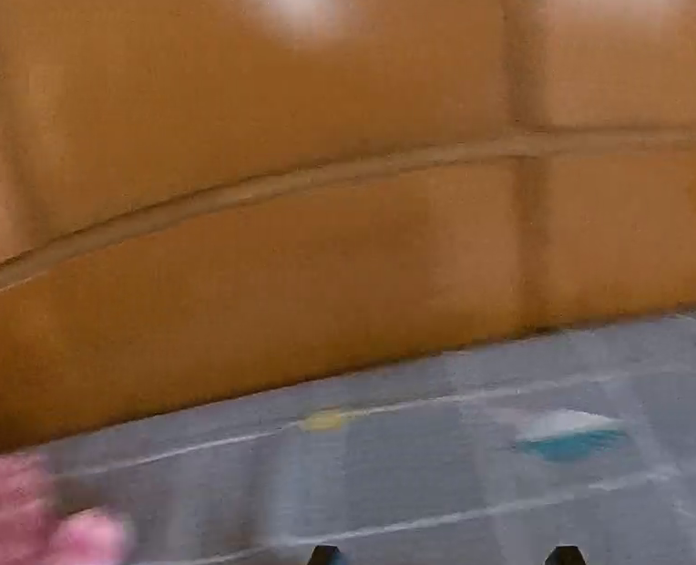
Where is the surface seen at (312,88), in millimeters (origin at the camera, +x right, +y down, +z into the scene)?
(-30, -144, 397)

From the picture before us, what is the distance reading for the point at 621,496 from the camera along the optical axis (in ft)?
0.924

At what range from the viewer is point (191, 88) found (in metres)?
0.391

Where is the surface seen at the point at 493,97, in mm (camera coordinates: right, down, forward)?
(104, -145, 404)

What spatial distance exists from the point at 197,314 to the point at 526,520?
0.308 m

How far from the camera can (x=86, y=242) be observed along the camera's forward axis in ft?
1.411

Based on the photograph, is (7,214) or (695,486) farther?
(7,214)

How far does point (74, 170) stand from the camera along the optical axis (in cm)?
40.5

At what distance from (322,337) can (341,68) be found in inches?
8.68

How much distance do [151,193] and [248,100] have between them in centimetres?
10.2

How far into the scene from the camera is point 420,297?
466 mm

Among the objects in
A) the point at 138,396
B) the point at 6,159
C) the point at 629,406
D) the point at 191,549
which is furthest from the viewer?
the point at 138,396

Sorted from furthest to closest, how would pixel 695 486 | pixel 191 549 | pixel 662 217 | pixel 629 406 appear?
1. pixel 662 217
2. pixel 629 406
3. pixel 191 549
4. pixel 695 486

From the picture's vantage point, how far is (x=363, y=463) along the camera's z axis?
354mm

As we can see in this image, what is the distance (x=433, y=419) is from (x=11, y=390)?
406mm

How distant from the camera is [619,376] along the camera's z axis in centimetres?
38.0

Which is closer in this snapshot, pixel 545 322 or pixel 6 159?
pixel 6 159

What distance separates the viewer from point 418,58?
0.391 m

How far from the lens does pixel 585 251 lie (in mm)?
455

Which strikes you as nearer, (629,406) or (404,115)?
(629,406)

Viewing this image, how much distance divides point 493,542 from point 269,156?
0.309m

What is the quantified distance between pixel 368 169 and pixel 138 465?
0.286 m

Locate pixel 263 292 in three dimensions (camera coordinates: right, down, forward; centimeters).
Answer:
(-6.9, 0.7, 45.8)
